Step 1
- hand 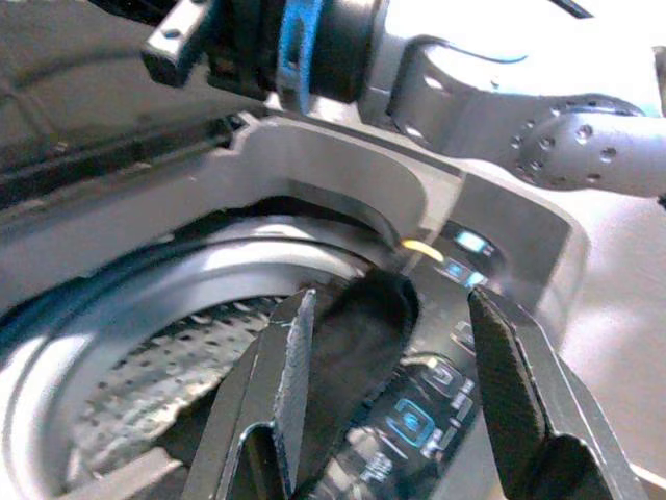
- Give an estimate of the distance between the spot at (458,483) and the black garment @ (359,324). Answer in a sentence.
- In the real scene, the spot at (458,483) and the black garment @ (359,324) are separated by 93 millimetres, point to point.
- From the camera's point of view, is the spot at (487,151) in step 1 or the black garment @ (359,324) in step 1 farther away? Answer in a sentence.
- When the black garment @ (359,324) in step 1 and the spot at (487,151) in step 1 are compared by camera distance, the farther is the black garment @ (359,324) in step 1.
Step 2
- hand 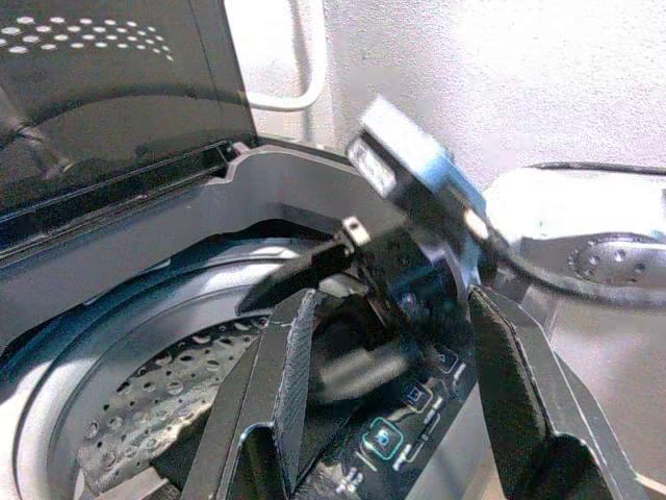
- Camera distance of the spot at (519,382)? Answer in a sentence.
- The spot at (519,382) sits 76 millimetres from the camera.
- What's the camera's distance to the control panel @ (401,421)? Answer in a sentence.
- The control panel @ (401,421) lies at roughly 221 millimetres from the camera.
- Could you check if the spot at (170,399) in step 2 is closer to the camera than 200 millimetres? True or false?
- false
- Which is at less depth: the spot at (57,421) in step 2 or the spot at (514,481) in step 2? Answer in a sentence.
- Of the spot at (57,421) in step 2 and the spot at (514,481) in step 2, the shallower in depth is the spot at (514,481) in step 2.
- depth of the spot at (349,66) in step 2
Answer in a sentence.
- In camera coordinates, the spot at (349,66) in step 2 has a depth of 848 millimetres.
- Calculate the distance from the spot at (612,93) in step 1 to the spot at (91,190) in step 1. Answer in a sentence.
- Going straight from the spot at (612,93) in step 1 to the spot at (91,190) in step 1 covers 392 millimetres.
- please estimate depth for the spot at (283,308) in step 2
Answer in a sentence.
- Measured from the camera, the spot at (283,308) in step 2 is 95 millimetres away.
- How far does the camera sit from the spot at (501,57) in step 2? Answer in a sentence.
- The camera's distance to the spot at (501,57) in step 2 comes out to 657 millimetres.
